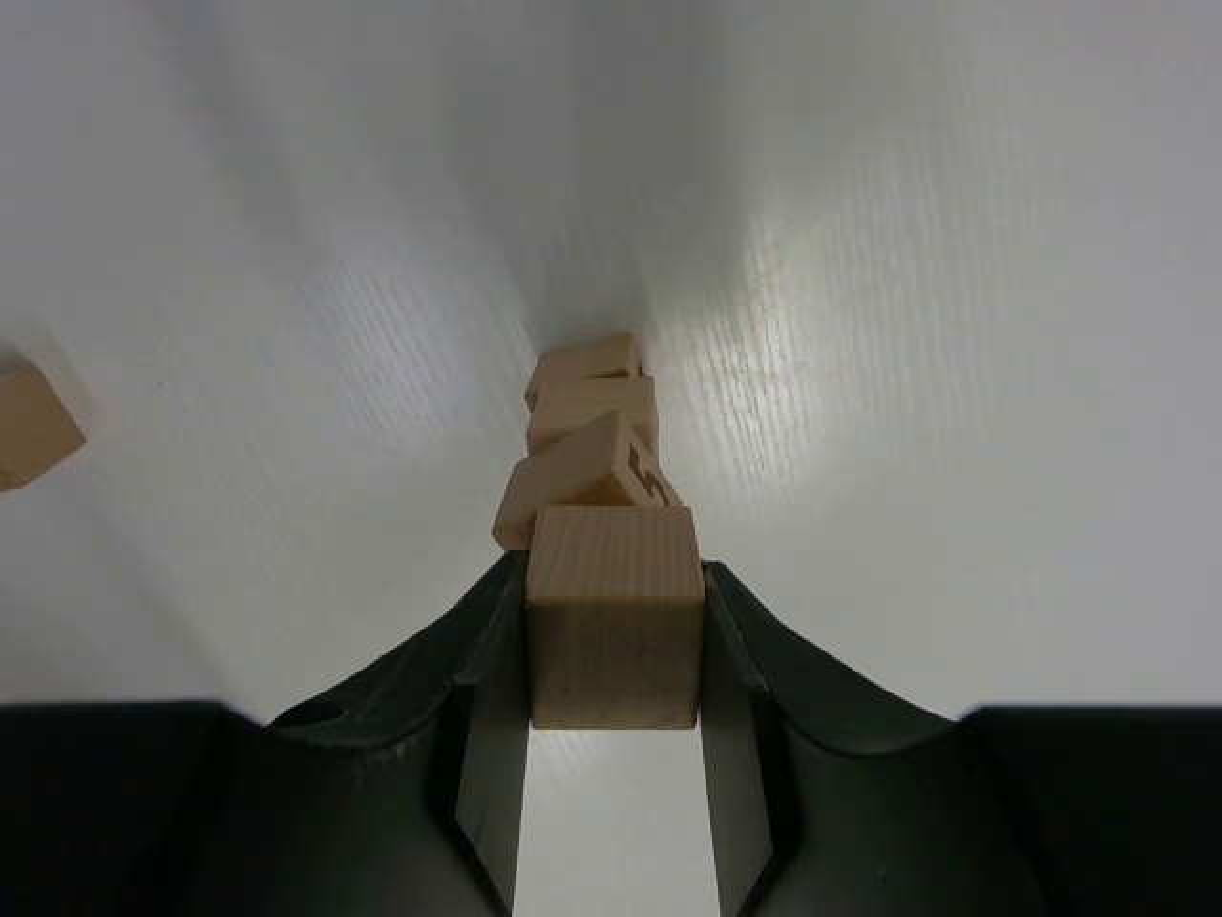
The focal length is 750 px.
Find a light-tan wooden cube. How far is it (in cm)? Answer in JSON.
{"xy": [613, 577], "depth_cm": 12.4}
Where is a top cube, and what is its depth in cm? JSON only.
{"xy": [608, 358], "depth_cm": 21.0}
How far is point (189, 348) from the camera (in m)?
0.232
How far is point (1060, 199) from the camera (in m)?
0.200
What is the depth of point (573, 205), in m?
0.206
